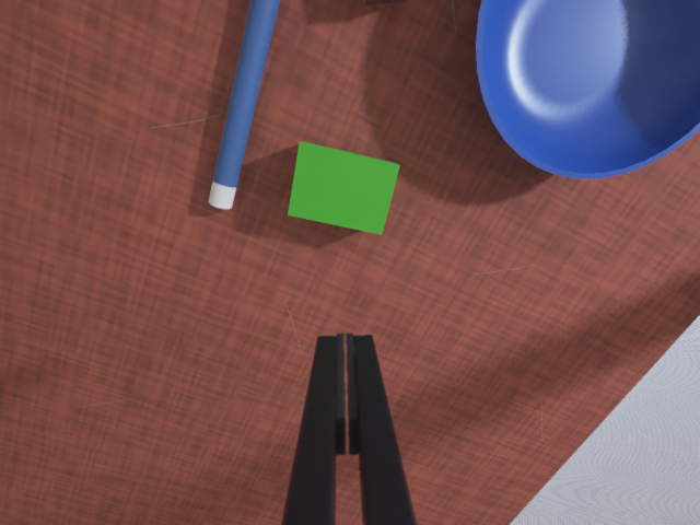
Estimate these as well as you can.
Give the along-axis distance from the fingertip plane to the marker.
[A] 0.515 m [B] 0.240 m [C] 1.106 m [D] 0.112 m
D

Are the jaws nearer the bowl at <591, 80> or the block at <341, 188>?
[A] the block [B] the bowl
A

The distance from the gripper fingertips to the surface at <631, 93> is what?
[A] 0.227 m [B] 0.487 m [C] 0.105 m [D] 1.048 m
A

